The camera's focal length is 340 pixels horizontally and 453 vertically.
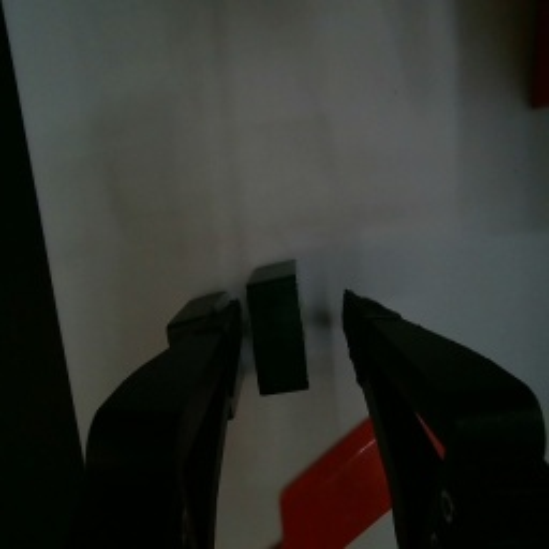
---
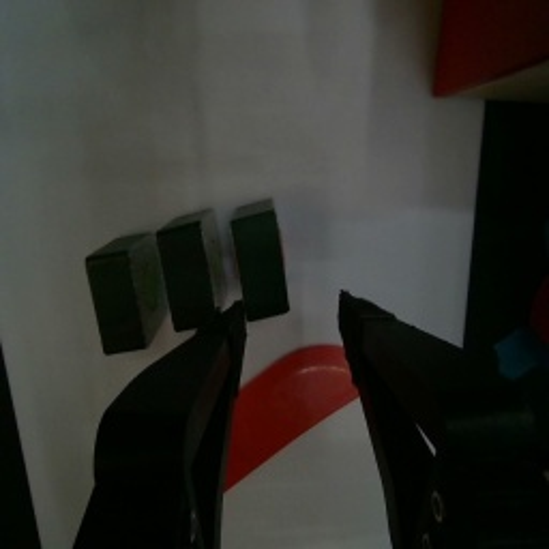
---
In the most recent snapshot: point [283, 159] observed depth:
177mm
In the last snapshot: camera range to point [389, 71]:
168mm
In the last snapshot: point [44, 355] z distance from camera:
192mm
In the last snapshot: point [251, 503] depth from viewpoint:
208mm
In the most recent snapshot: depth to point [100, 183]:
179mm
